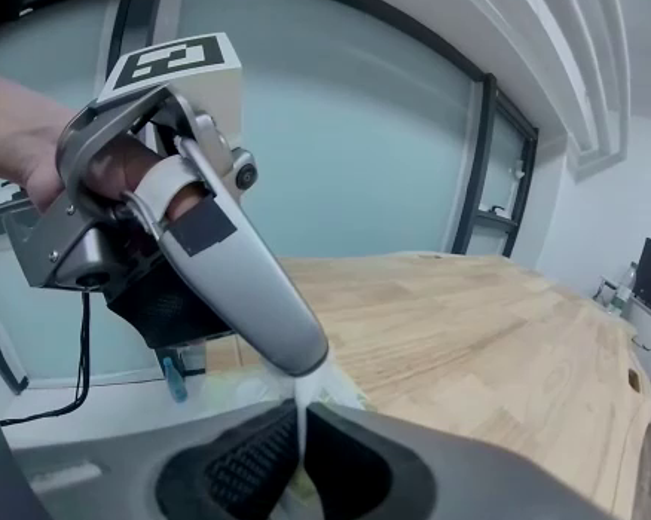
Of pixel <248, 92> and pixel <289, 256>, which is a longer way from the camera? -> Pixel <289, 256>, by depth.
whether pixel <397, 100> is farther from the viewer than pixel <290, 287> -> yes
In the actual world, pixel <290, 189> is how far from pixel <448, 239>? -> I'd say 45.4 inches.
Find the depth of pixel <290, 189>. -> That's 35.6 inches.
What's the straight distance from pixel <290, 287> over to pixel <397, 100>? -> Roughly 48.9 inches in a straight line.
what's the real distance pixel <357, 98> to pixel <248, 92> -> It's about 18.0 inches.
Camera distance of pixel <357, 98>? -> Approximately 35.2 inches.
